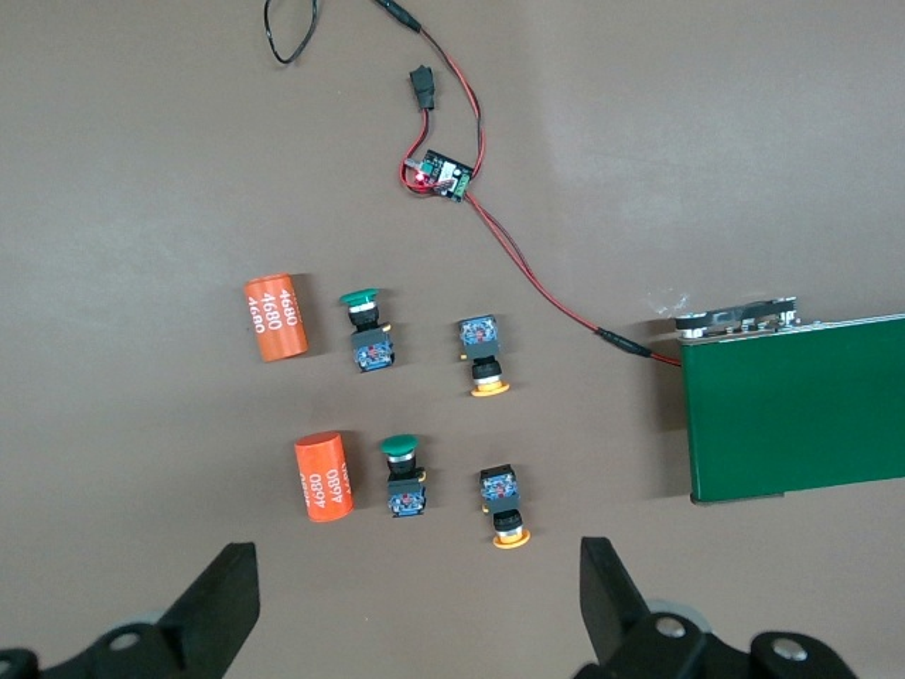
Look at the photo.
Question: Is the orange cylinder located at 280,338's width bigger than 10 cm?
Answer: No

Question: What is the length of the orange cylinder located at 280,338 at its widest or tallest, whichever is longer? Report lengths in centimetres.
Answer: Roughly 7.9 cm.

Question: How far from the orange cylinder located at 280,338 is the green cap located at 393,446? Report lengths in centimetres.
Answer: Roughly 15.3 cm in a straight line.

